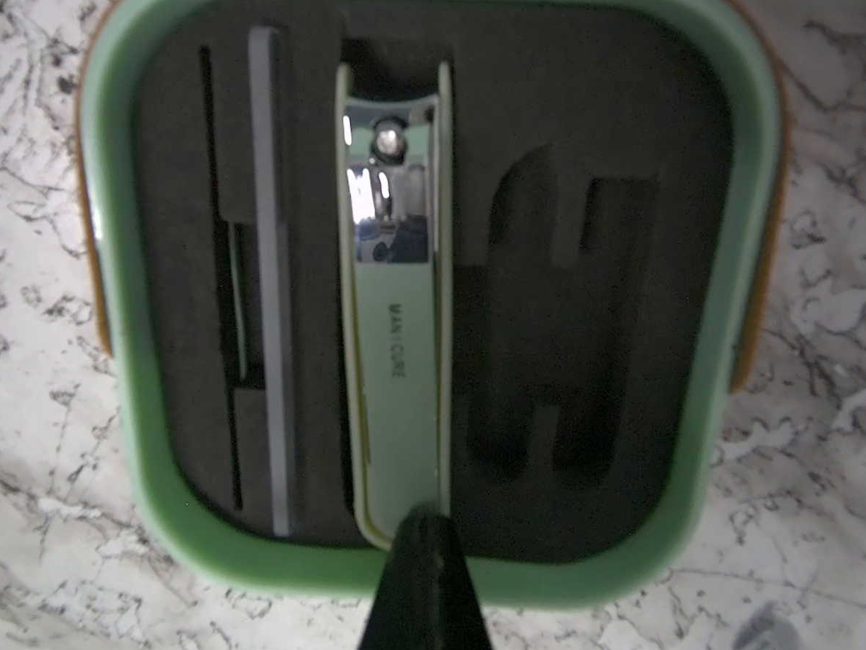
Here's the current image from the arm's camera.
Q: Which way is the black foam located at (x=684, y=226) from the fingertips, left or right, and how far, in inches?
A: The lateral offset of the black foam located at (x=684, y=226) from the gripper fingertips is 1.7 in right.
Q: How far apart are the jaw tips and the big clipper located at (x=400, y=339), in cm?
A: The big clipper located at (x=400, y=339) sits 4.1 cm from the gripper's fingertips.
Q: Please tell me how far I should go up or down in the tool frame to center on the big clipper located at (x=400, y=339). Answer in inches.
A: The TCP, moving up or down in the end effector's frame to center on the big clipper located at (x=400, y=339), needs to go 1.5 in up.
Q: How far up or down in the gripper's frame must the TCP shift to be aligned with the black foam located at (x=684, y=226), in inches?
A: The up/down move of the end effector in its own frame that lines it up with the black foam located at (x=684, y=226) is 2.2 in up.
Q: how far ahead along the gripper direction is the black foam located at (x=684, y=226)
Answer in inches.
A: Along the tool axis, the black foam located at (x=684, y=226) sits beyond the tool tip by 0.7 in.
